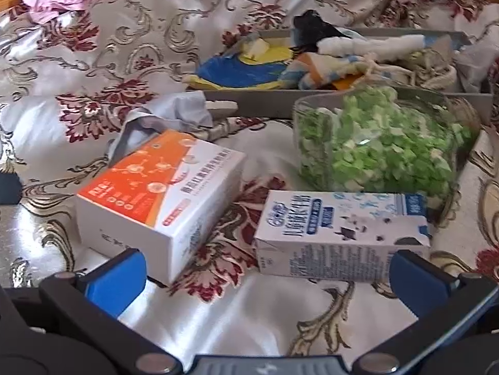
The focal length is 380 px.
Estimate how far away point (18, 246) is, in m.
0.220
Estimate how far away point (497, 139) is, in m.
0.327
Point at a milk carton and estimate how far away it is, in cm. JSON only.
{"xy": [340, 235], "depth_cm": 23.2}
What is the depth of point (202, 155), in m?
0.304
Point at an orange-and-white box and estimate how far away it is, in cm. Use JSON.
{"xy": [166, 199], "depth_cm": 24.2}
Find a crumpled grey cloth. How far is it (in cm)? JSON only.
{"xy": [170, 114], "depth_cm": 34.5}
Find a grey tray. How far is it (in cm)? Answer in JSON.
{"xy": [483, 105], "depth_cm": 33.2}
